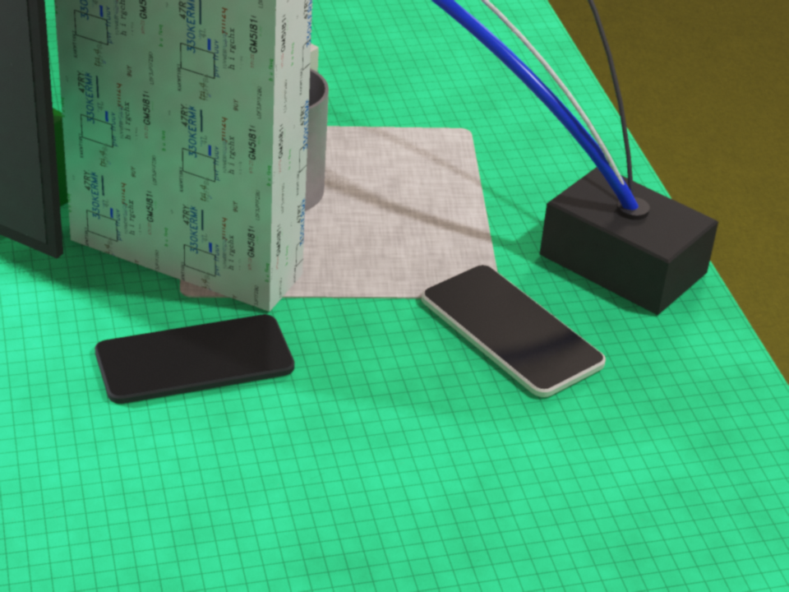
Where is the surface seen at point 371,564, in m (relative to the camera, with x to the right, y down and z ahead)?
(-0.016, 0.189, 1.205)

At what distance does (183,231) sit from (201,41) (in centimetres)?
18.5

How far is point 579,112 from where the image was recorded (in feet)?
4.628

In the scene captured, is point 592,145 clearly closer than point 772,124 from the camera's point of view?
Yes

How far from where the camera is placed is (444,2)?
4.665ft

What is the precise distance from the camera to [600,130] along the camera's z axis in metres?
1.666

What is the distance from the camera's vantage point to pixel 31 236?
4.274ft

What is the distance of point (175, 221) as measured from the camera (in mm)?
1404

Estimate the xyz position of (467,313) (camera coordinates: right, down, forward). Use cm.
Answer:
(6.0, 1.5, 141.6)

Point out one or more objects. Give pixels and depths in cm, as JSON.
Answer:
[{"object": "phone", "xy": [193, 358], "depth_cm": 135.3}]

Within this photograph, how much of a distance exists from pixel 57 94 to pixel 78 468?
0.519 meters

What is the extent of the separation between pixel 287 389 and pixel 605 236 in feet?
0.999

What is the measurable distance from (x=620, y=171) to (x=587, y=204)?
0.528ft

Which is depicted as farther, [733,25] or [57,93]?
[733,25]

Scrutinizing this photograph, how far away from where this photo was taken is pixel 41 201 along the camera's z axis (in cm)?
127.4

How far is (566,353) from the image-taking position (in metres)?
1.384

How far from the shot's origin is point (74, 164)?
1.420 meters

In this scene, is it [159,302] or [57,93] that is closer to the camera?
[159,302]
